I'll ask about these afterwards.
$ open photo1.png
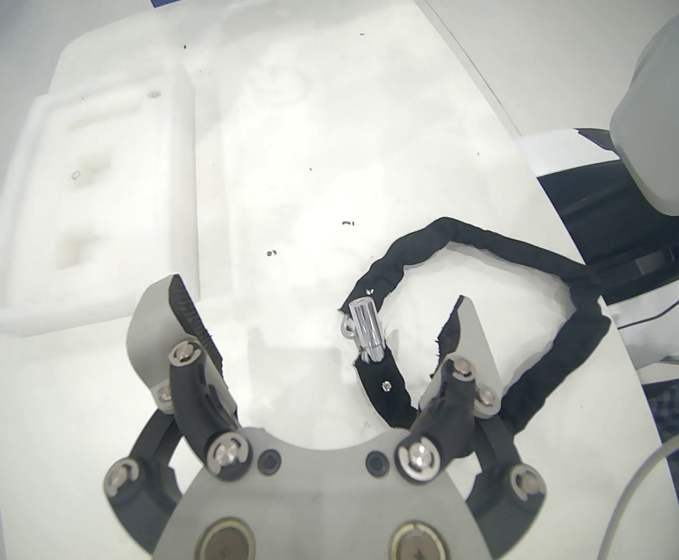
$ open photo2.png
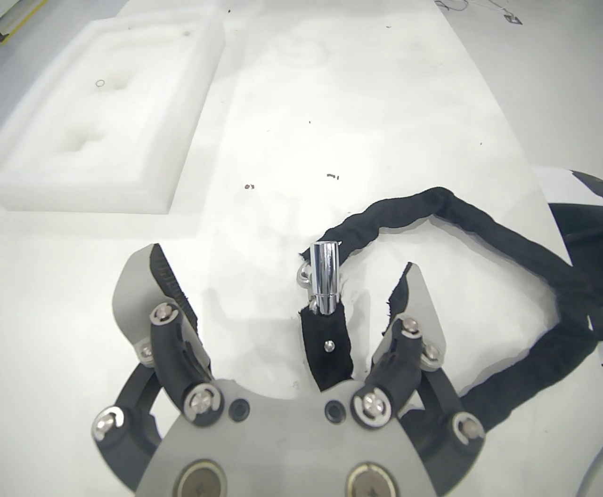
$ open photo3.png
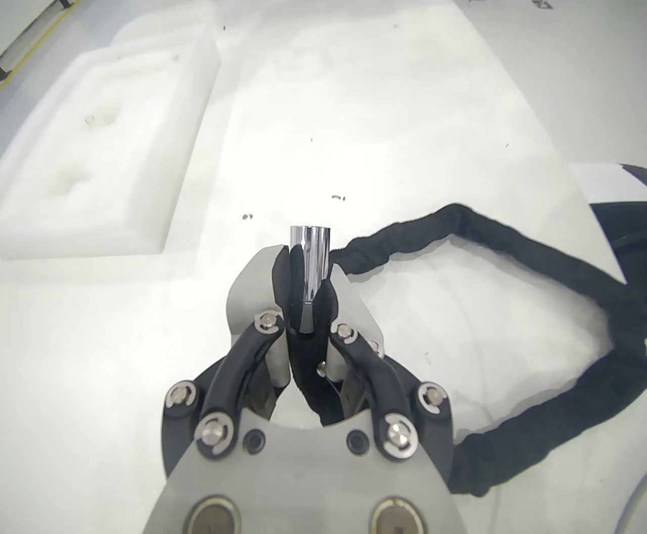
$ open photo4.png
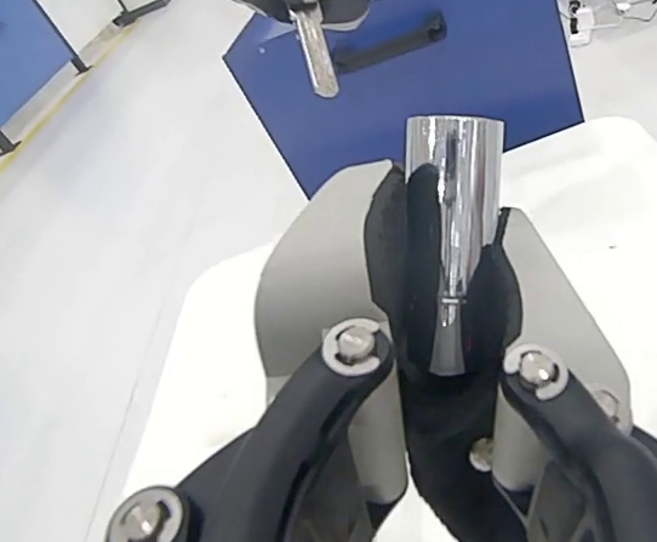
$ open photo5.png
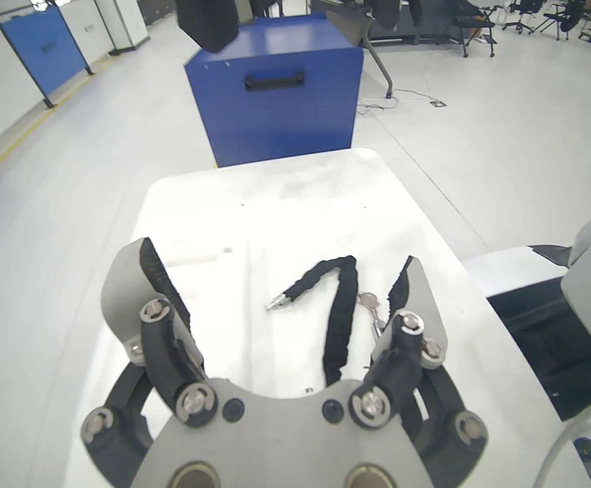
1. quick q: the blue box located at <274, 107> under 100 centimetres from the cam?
Yes
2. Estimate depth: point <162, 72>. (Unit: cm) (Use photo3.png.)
About 26.4 centimetres from the camera.
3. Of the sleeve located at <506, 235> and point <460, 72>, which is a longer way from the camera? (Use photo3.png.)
Point <460, 72>, by depth.
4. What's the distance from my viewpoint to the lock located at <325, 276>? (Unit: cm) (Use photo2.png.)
I'd estimate 14.1 centimetres.
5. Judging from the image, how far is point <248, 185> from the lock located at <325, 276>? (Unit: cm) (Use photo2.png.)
About 12.4 centimetres, straight-line.
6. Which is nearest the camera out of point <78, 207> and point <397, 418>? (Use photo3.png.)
Point <397, 418> is nearer.
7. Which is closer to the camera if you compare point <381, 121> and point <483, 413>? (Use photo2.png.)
Closer: point <483, 413>
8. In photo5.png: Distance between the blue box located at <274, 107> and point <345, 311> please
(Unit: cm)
About 51.1 centimetres, straight-line.
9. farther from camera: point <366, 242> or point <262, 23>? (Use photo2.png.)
Point <262, 23> is the farther one.
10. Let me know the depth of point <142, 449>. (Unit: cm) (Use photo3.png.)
Its depth is about 14.5 centimetres.
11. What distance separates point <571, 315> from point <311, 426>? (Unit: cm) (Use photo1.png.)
Best guess: 24.0 centimetres.
